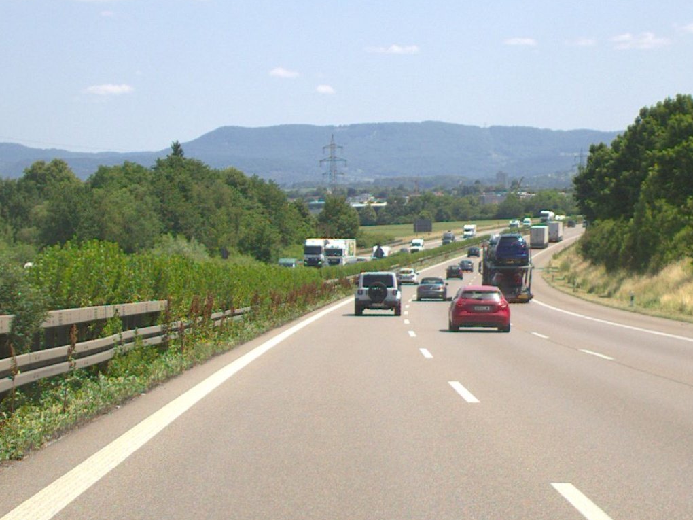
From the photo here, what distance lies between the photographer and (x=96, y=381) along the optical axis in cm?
2957

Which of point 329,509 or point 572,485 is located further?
point 572,485

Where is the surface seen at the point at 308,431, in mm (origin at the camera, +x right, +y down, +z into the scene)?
(-392, 1735, 23637)

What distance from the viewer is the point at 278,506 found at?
1586 centimetres

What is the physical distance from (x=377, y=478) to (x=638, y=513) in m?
3.12

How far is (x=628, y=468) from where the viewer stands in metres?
19.4

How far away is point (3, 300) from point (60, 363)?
1.68 metres

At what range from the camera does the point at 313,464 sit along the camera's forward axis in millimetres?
19374

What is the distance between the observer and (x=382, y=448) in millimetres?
21403

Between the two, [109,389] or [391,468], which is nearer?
[391,468]

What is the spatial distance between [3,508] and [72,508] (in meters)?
0.46

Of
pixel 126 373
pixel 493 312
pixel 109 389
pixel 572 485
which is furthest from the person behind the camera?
pixel 493 312

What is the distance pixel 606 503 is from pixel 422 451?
188 inches

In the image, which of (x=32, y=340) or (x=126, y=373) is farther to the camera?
(x=126, y=373)

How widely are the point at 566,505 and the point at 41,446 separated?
5451mm

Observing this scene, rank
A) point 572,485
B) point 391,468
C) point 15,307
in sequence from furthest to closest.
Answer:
point 15,307
point 391,468
point 572,485

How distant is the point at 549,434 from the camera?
23.7 metres

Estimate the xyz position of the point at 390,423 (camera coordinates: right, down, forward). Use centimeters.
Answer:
(47, 175, 2502)

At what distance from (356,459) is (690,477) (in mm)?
2951

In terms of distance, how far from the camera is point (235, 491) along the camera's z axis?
16967 mm

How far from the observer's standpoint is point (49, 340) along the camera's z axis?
24824 mm

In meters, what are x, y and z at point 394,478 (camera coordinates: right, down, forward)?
(0.37, 1.70, 18.16)

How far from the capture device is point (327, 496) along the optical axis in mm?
16640
